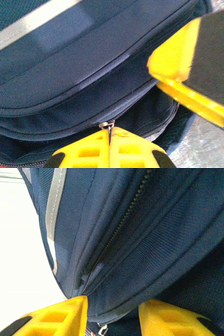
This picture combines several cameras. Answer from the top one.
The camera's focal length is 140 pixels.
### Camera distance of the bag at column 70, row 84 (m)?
0.092 m

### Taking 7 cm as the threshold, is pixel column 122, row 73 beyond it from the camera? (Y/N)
Y

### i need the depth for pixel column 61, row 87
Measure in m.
0.092 m

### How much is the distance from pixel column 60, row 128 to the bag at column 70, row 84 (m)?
0.032 m

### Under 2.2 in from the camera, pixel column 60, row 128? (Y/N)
N

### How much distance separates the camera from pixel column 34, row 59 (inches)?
3.8 in

